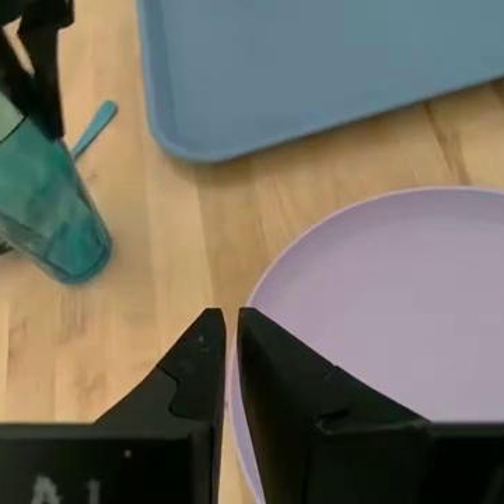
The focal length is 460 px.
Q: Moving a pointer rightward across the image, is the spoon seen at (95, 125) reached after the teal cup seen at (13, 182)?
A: Yes.
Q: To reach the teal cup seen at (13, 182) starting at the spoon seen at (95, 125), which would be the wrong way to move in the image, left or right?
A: Right.
